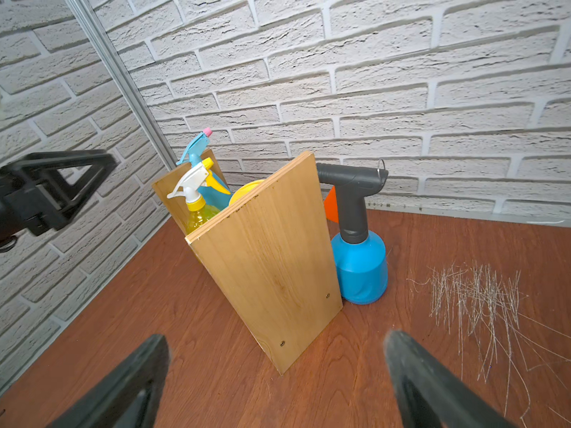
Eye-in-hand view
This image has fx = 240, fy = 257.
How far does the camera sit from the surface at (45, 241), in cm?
58.1 cm
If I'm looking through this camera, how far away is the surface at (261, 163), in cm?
70.8 cm
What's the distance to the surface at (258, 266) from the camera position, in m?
0.263 m
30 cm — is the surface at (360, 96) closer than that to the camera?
nope
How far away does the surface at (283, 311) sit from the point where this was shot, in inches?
12.8 in
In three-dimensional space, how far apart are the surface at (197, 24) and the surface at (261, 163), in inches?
13.2 in
